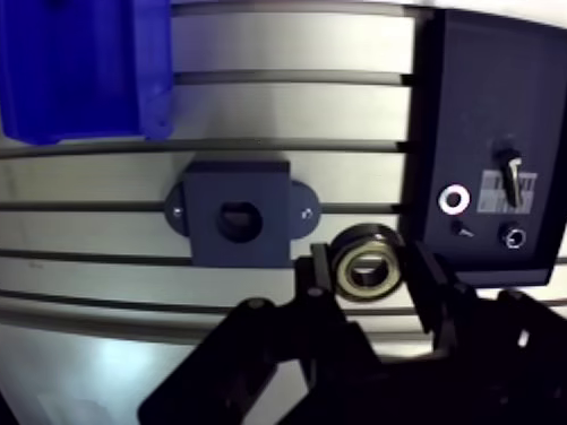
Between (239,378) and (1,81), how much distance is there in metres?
0.23

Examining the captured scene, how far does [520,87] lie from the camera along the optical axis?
0.908 ft

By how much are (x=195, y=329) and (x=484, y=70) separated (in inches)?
12.86

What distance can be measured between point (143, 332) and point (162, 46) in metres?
0.26

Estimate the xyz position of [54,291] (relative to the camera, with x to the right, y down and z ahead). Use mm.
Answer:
(-222, 76, 375)

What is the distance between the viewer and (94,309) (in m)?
0.38

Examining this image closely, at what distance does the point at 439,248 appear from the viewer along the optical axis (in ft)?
1.09

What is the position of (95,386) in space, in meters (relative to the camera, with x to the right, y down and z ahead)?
(-0.204, 0.187, 0.412)

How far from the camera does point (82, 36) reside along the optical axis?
0.28 meters

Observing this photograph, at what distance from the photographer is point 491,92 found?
0.919 feet

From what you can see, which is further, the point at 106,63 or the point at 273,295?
the point at 273,295

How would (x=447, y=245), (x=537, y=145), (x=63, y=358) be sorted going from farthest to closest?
1. (x=63, y=358)
2. (x=447, y=245)
3. (x=537, y=145)

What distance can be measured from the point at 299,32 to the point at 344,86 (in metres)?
0.05

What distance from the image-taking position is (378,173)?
1.039 feet

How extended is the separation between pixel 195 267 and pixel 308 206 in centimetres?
11.1

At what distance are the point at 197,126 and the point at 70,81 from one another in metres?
0.11

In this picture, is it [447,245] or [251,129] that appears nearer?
[251,129]

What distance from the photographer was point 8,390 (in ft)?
1.41

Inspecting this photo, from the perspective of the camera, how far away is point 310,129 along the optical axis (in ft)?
1.00

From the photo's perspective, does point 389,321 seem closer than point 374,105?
No

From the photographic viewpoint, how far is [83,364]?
0.40 m

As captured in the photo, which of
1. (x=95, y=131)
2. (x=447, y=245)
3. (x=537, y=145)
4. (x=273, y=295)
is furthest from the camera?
(x=273, y=295)

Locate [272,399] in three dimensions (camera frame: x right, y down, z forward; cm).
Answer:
(-1.2, 18.9, 41.0)
